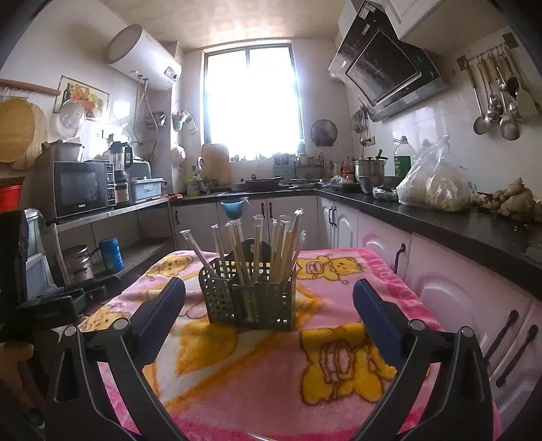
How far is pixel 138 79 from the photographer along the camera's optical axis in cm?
126.0

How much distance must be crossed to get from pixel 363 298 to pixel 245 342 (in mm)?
302

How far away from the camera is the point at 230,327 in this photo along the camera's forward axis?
14.32 inches

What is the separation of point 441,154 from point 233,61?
8.613 feet

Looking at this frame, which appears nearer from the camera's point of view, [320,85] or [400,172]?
[400,172]

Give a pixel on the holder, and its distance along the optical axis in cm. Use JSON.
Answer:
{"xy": [253, 301], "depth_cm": 35.2}

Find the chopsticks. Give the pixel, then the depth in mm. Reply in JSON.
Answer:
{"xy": [275, 257], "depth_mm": 394}

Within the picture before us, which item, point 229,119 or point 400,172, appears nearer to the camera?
point 400,172

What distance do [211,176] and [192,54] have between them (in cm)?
170.5

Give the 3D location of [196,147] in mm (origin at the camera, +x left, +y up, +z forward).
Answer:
(801, 842, 2096)

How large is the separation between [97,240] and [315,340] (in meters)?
1.574

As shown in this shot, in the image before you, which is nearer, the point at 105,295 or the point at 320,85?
the point at 105,295

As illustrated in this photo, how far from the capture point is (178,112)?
6.131ft

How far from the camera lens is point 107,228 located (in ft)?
4.141

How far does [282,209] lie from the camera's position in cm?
166.8

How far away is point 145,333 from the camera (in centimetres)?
6.4

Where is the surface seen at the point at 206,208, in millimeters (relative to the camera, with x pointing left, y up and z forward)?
(528, 122, 1681)

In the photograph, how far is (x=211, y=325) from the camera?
1.217 feet

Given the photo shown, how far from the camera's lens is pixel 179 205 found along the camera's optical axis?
168.2 cm
